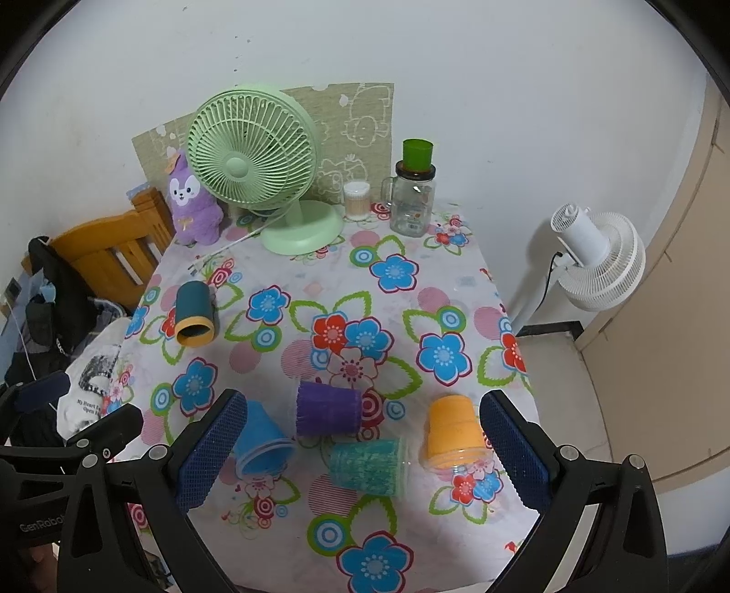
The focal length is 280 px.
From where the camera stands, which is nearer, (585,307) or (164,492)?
(164,492)

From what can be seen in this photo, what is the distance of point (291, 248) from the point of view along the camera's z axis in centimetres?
51.4

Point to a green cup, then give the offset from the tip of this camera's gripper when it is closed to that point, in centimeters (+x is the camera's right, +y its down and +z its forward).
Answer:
(369, 465), offset (0.5, 11.2, 11.6)

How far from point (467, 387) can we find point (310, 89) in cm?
58.2

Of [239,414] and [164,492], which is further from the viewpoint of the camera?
[239,414]

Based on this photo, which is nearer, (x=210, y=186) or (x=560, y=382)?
(x=210, y=186)

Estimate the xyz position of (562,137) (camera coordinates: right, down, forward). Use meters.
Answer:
(0.489, -0.426, 0.455)

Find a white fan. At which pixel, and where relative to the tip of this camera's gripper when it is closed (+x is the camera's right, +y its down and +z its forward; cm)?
(593, 255), offset (55.6, -17.4, 37.0)

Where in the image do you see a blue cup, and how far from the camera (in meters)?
(261, 440), 0.258 meters

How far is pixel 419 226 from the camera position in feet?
1.679

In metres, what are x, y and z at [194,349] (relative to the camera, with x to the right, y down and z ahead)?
(-0.275, 0.061, 0.398)

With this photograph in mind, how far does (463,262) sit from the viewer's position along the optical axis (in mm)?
494

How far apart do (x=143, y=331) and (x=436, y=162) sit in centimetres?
70.4

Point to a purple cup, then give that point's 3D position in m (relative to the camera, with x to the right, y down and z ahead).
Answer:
[326, 408], at (-0.038, 0.103, 0.285)

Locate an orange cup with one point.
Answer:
(454, 433)

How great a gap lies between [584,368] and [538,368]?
0.310m

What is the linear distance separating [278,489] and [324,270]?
357 mm

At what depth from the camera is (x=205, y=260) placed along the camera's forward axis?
51.6cm

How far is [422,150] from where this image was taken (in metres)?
0.401

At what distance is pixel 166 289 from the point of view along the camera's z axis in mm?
481

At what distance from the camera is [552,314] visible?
3.660ft

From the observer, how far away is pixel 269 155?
1.025 ft
